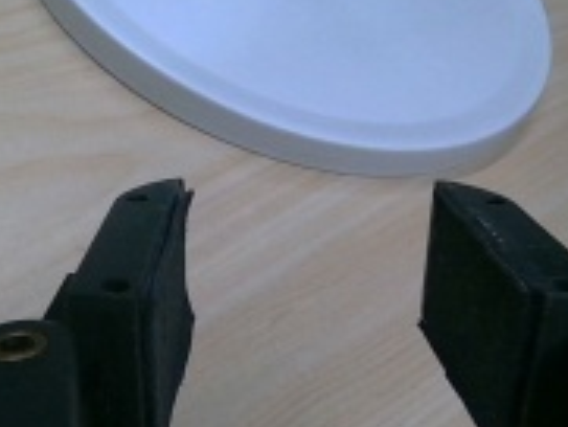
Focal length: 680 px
Could you check which is nearer to the camera, the surface at (557, 4) or the surface at (86, 290)?
=> the surface at (86, 290)
How much further away from here is the surface at (409, 287) than the surface at (208, 378), in cm?
=> 3.6 cm
Out of the surface at (89, 287) and the surface at (418, 127), which one is the farther away?
=> the surface at (418, 127)
At what distance from the camera does the surface at (459, 208) appear, in cm?
=> 9.9 cm
Now find how far the surface at (557, 4) is from the surface at (86, 290). [cm]
=> 30.6 cm
